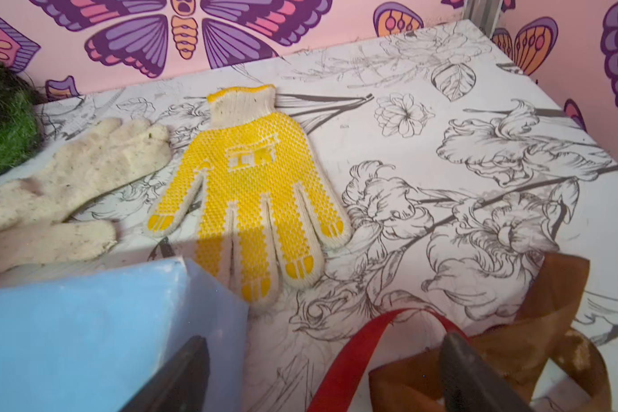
> Is the closest approach of the TCP's axis to the yellow dotted glove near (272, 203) within 1 inch?
no
> What's the range from the camera to the yellow dotted glove? Answer in inches.
Somewhere near 9.5 inches.
> Looking at this frame, should the TCP go left to align with the brown ribbon?
no
> How far away along the pointing direction is the brown ribbon from the gripper fingertips? Answer in inches.
Roughly 1.6 inches.
